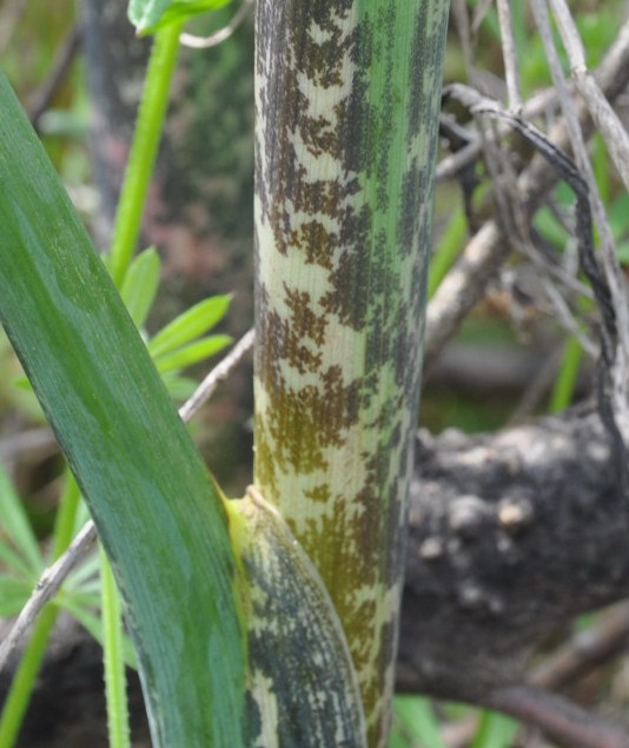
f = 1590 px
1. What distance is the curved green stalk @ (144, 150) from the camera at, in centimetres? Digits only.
25.8
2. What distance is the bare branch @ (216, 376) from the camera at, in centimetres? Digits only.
24.8
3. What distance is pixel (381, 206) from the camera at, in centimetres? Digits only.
21.0
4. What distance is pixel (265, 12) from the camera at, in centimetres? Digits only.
20.6
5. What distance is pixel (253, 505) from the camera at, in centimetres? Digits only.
22.9
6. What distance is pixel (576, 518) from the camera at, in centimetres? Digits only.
29.9
